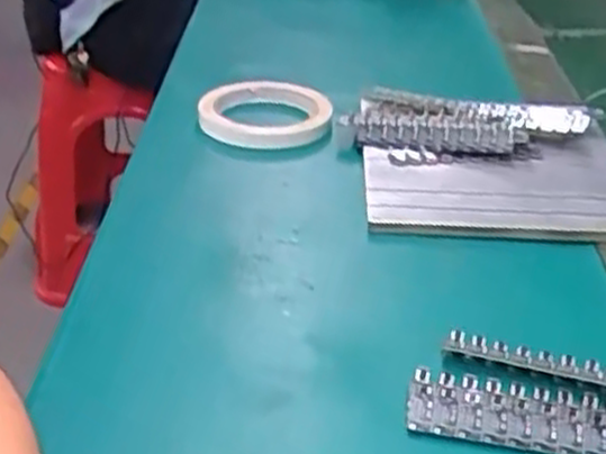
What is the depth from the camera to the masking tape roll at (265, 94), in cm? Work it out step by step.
Opposite edges: (197, 113), (333, 113)
True span parallel to the image plane ≈ 10.4 cm
Apparent span = 333 - 197 = 136 px
Focal length ≈ 900 px
Depth = focal length × true span / apparent span = 900 × 10.4 / 136 = 68.8 cm
